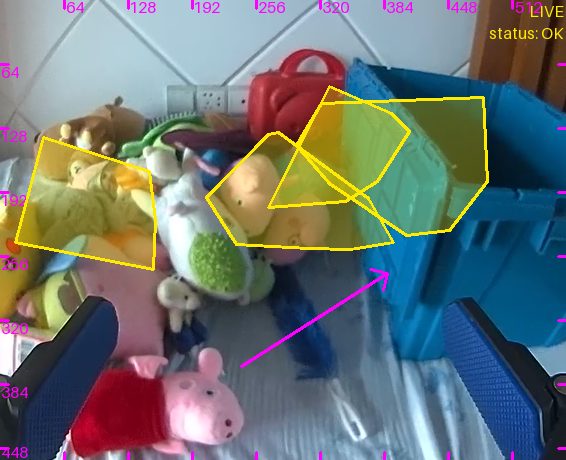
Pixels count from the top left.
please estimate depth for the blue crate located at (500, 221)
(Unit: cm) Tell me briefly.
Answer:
Along the camera's viewing axis, the blue crate located at (500, 221) is 35.0 centimetres out.
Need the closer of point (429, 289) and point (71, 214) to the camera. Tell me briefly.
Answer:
In the depth comparison of point (429, 289) and point (71, 214), the closer one is point (429, 289).
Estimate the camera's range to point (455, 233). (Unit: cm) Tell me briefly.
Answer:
Measured from the camera, point (455, 233) is 36.4 centimetres away.
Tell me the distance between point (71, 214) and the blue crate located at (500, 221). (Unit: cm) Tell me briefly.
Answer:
The real-world distance between point (71, 214) and the blue crate located at (500, 221) is approximately 56.2 centimetres.
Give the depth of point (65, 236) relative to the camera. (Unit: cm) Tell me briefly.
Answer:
In camera coordinates, point (65, 236) has a depth of 53.0 centimetres.
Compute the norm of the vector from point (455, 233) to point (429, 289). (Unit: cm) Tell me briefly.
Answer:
Point (455, 233) and point (429, 289) are 8.0 centimetres apart.
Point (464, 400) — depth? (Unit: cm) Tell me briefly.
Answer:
Looking through the camera, point (464, 400) is about 46.2 centimetres away.
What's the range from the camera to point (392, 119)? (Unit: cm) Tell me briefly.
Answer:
The z-distance from the camera to point (392, 119) is 48.9 centimetres.
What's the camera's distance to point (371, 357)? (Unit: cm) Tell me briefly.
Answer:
The range from the camera to point (371, 357) is 52.7 centimetres.
